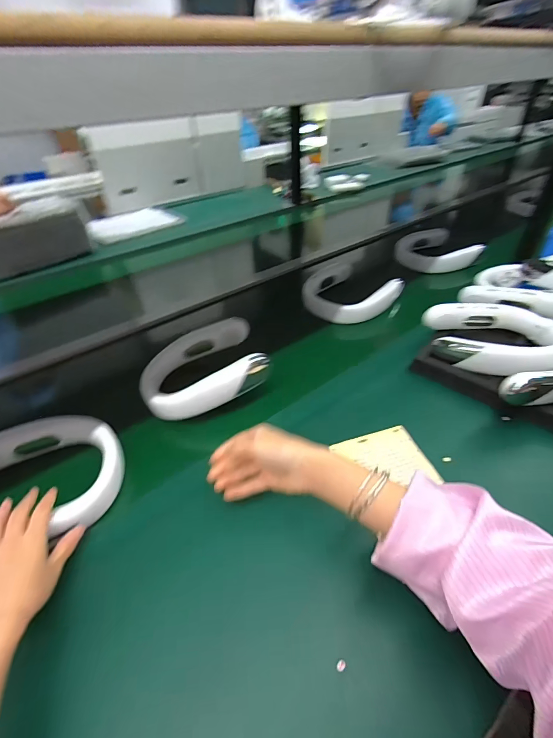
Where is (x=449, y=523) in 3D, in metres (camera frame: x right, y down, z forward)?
(0.144, 0.128, 0.292)

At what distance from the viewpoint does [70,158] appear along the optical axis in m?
2.102

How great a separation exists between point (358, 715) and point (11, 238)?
1262 millimetres

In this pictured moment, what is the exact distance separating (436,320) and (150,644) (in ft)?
2.025

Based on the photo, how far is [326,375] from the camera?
2.082ft

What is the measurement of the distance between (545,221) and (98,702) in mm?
1140

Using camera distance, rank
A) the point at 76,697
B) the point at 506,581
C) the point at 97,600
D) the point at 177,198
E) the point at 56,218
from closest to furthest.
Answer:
the point at 506,581 < the point at 76,697 < the point at 97,600 < the point at 56,218 < the point at 177,198

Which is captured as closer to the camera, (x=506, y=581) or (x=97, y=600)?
(x=506, y=581)

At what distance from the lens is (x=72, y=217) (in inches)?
41.93

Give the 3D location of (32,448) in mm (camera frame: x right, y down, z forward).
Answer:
(-355, 116, 513)

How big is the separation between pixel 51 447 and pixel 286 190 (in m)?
1.450

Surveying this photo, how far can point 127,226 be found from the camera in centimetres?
133.3

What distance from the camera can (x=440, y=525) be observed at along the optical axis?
0.964 feet

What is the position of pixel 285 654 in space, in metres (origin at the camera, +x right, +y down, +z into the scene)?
(0.009, 0.290, 0.359)

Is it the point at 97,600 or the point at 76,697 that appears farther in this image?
the point at 97,600

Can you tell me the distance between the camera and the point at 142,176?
4.735 ft

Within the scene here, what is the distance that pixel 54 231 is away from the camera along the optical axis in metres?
1.054

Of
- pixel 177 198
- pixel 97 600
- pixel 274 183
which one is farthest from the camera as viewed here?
pixel 274 183

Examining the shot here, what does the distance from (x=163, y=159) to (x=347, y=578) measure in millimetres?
1617

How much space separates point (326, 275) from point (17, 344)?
1.060 meters

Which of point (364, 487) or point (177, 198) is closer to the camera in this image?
point (364, 487)

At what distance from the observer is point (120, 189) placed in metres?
1.409

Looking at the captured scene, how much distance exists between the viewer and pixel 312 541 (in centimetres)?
41.2
